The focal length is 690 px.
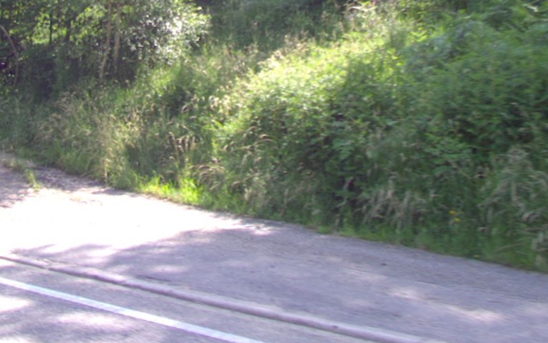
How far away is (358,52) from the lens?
431 inches

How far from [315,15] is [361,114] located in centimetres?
779

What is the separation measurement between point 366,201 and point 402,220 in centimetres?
66

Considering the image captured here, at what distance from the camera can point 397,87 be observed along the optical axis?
32.0ft

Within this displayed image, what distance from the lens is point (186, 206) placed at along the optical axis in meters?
10.0

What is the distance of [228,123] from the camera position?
1200cm

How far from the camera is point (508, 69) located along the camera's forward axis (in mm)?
8673

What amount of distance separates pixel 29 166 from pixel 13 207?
244 centimetres

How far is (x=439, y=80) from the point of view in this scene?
366 inches

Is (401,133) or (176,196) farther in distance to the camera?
(176,196)

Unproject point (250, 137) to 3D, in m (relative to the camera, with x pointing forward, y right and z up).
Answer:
(11.17, -0.39, 0.52)

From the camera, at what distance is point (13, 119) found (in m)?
14.6

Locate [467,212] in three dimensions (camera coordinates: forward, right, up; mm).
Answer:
(8214, 1999, -394)

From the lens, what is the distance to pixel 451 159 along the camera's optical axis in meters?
8.83

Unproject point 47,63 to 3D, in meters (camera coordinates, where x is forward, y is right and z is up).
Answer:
(16.18, -5.48, 2.54)

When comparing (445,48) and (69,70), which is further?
(69,70)

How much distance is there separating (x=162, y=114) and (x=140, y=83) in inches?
72.5

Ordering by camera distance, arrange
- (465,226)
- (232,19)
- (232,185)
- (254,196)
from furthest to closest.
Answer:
(232,19), (232,185), (254,196), (465,226)

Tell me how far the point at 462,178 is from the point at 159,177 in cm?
521

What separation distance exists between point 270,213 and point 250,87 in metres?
2.63

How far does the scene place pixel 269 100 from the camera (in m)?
11.3

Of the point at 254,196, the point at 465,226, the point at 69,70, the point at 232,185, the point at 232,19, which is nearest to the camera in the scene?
the point at 465,226

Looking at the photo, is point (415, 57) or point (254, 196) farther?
point (415, 57)
